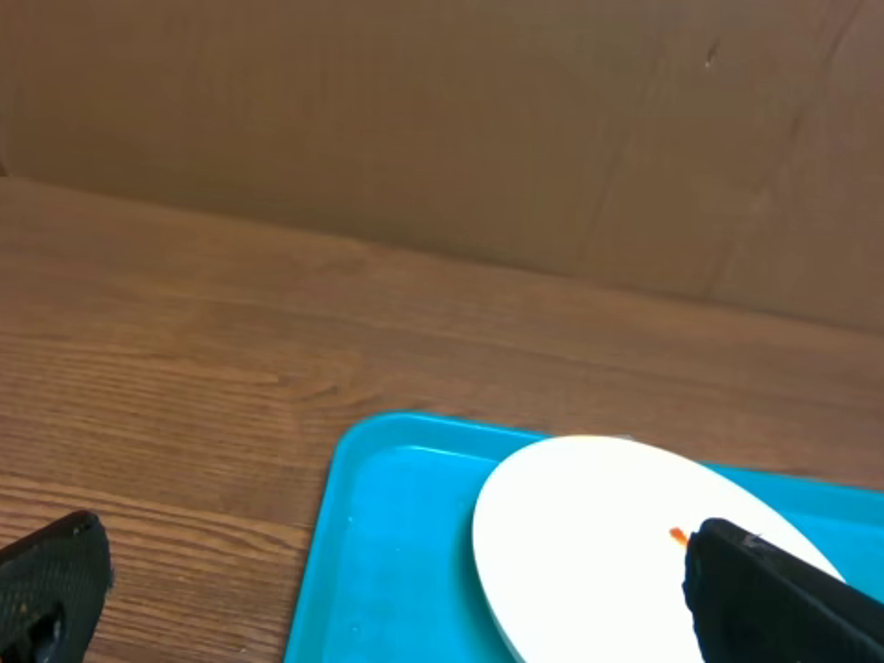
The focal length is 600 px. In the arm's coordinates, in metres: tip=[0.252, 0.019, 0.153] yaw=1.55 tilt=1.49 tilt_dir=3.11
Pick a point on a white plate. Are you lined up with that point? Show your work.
White plate: pixel (586, 498)
Going straight down, the gripper lands: below the image
Offset right in the image: about 0.135 m
Offset up in the image: about 0.180 m
Image right, in the arm's axes = (cos(yaw), sin(yaw)) = (cos(1.55), sin(1.55)) = (0.021, 1.000)
Image up, in the arm's axes = (-sin(yaw), cos(yaw)) = (-1.000, 0.021)
Move = offset right * image right + offset up * image up = 0.135 * (0.021, 1.000) + 0.180 * (-1.000, 0.021) = (-0.177, 0.139) m
New position = tip + move = (0.252, 0.019) + (-0.177, 0.139) = (0.075, 0.158) m
Length of the move = sqrt((-0.177)^2 + 0.139^2) = 0.225 m
Lined up (within 0.02 m)? 0.225 >= 0.02, so no
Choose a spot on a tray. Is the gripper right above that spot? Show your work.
Tray: pixel (389, 601)
Going straight down, the gripper lands: below the image
Offset right in the image: about 0.025 m
Offset up in the image: about 0.105 m
Image right, in the arm's axes = (cos(yaw), sin(yaw)) = (cos(1.55), sin(1.55)) = (0.021, 1.000)
Image up, in the arm's axes = (-sin(yaw), cos(yaw)) = (-1.000, 0.021)
Move = offset right * image right + offset up * image up = 0.025 * (0.021, 1.000) + 0.105 * (-1.000, 0.021) = (-0.104, 0.027) m
New position = tip + move = (0.252, 0.019) + (-0.104, 0.027) = (0.148, 0.046) m
Length of the move = sqrt((-0.104)^2 + 0.027^2) = 0.107 m
Lined up (within 0.02 m)? 0.107 >= 0.02, so no
